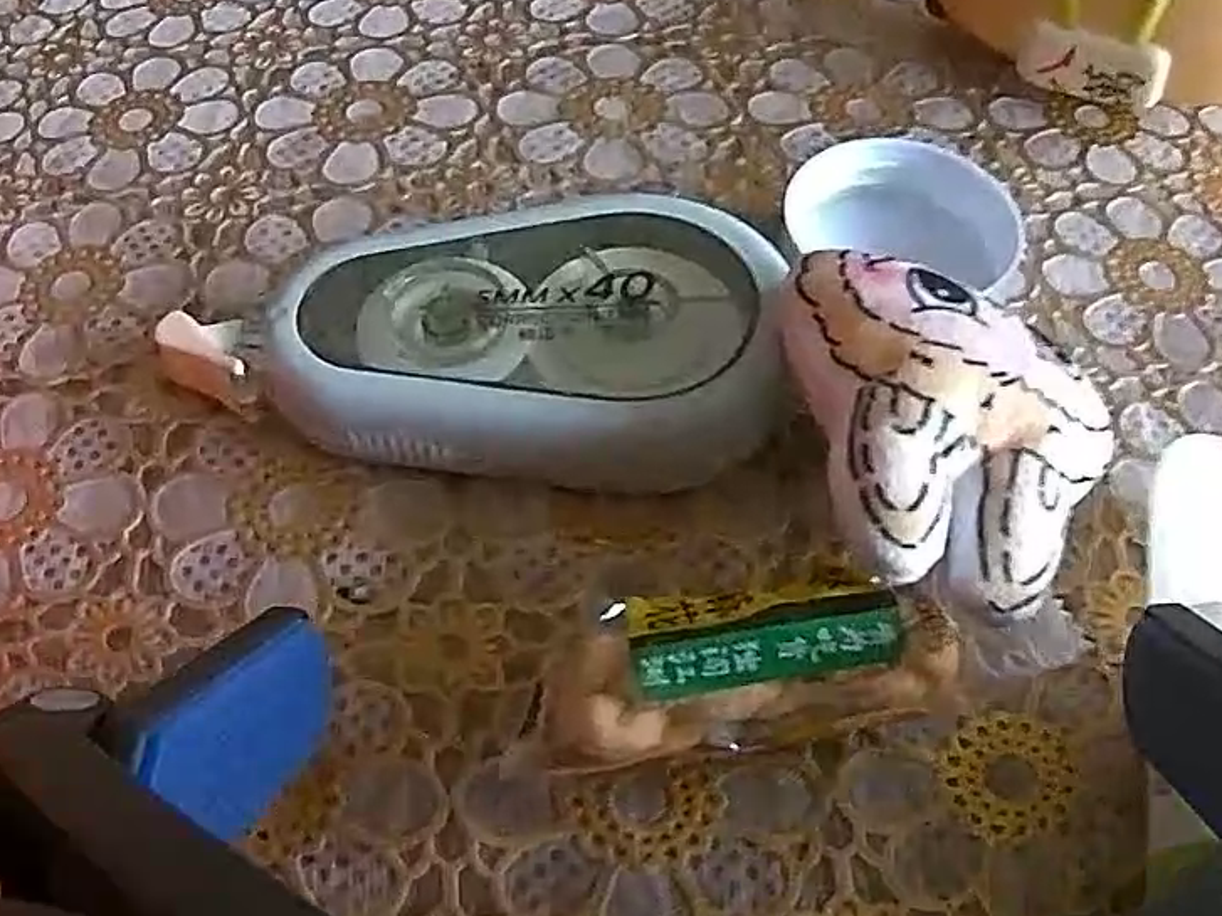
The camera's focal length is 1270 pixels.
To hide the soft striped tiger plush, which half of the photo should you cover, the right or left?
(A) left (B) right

B

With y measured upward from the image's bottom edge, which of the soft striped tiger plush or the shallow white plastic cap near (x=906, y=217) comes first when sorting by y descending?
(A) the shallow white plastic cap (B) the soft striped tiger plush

A

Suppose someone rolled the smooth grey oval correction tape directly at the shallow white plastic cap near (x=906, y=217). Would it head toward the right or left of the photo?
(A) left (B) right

B

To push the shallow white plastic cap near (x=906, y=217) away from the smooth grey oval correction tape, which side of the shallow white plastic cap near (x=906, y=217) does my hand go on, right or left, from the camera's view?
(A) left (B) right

A

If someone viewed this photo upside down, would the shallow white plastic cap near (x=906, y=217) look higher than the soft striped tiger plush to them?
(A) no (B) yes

A

